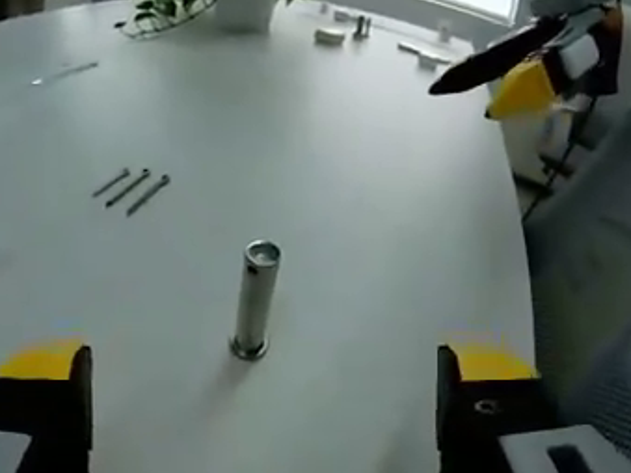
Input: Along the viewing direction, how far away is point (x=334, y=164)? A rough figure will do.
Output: I'd say 0.35 metres.
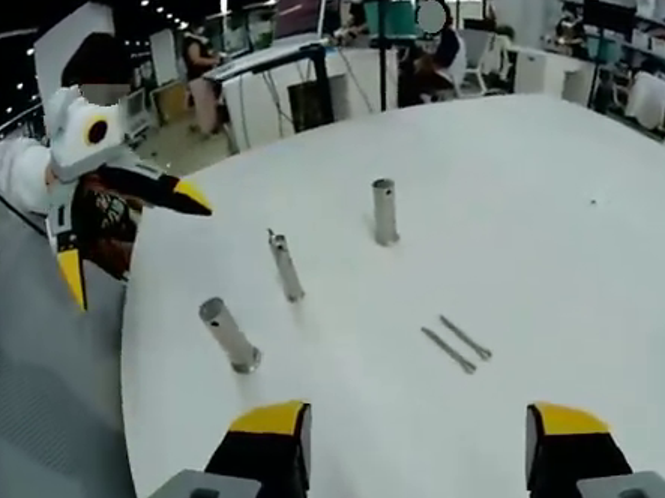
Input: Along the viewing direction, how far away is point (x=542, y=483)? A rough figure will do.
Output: I'd say 0.05 metres.
